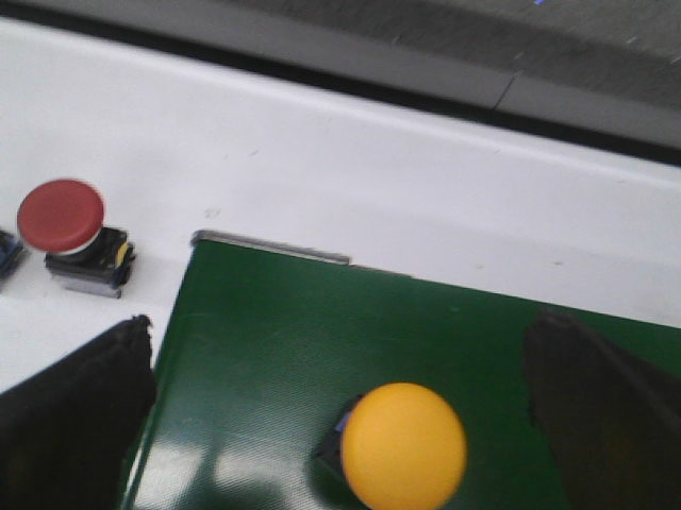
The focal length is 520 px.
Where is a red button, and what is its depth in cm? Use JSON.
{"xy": [60, 217], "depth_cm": 24.3}
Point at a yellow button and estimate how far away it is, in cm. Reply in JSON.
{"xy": [402, 446], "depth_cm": 14.1}
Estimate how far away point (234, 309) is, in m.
0.237
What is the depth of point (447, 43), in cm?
33.5
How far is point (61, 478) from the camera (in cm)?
7.0
